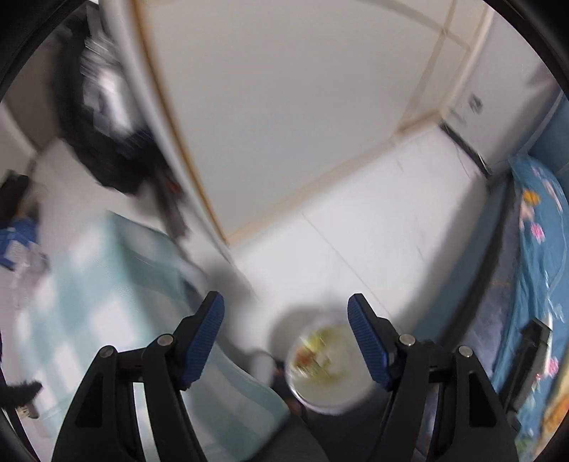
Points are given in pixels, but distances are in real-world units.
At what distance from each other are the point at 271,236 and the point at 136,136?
0.531m

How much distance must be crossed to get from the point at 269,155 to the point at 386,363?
16.15 inches

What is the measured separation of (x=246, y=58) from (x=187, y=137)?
134 millimetres

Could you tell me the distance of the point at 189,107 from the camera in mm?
220

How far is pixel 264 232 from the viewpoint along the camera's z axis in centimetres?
70.3

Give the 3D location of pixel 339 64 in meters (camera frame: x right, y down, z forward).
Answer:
(0.101, -0.323, 0.289)

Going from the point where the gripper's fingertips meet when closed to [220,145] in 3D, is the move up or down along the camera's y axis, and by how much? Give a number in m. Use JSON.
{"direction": "up", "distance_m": 0.188}

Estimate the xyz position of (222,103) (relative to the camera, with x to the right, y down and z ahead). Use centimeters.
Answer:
(-8.3, -18.9, 24.5)

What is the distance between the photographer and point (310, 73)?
0.922 feet

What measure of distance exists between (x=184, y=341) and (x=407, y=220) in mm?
920

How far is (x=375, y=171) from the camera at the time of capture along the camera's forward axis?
2.926 ft

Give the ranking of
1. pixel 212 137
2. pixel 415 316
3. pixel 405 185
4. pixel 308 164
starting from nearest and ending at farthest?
pixel 212 137 < pixel 308 164 < pixel 415 316 < pixel 405 185

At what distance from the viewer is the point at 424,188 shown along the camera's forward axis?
0.882 meters

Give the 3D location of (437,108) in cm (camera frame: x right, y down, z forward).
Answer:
(85.1, -74.4, 81.7)

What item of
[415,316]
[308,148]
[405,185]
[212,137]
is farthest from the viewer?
[405,185]

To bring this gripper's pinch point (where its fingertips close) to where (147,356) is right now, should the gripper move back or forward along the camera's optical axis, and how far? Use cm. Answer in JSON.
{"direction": "back", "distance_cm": 7.0}

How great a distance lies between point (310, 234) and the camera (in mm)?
753

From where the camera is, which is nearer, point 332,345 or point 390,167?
point 332,345

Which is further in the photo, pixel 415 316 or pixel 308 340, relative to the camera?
pixel 415 316

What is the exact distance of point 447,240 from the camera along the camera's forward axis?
774mm

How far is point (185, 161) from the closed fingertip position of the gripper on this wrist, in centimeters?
27.0

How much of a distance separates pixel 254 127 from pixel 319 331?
1.714 ft

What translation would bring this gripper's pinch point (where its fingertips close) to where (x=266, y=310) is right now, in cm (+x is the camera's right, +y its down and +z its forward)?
(-5.1, 17.2, 51.8)

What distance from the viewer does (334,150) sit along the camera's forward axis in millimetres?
554

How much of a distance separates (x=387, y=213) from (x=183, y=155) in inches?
30.23

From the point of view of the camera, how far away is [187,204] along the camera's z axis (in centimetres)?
78.0

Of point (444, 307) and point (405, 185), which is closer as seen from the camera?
point (444, 307)
